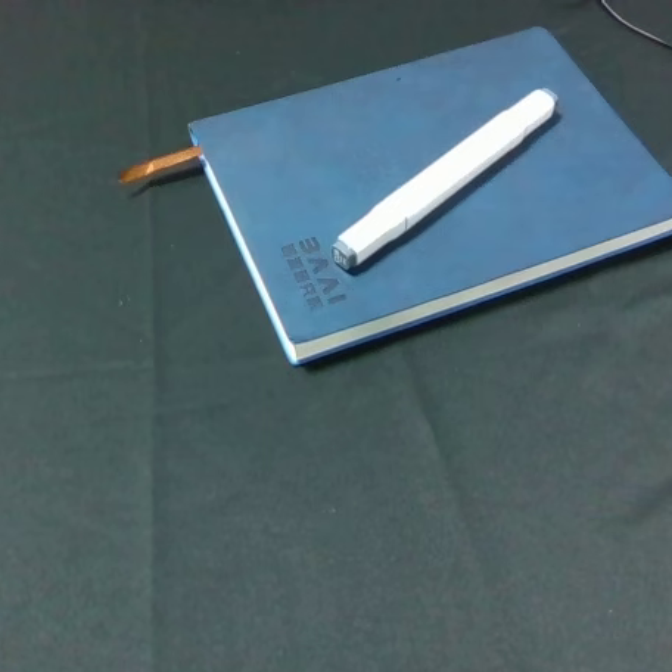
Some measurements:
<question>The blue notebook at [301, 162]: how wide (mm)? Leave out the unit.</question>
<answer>208</answer>
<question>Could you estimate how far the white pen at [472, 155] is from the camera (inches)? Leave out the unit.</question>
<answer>17.0</answer>
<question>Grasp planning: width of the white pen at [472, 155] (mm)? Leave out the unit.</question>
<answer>18</answer>
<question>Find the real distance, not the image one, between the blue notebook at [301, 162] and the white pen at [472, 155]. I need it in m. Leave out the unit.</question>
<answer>0.084</answer>
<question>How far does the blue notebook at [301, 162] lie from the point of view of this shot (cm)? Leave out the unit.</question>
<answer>44.5</answer>
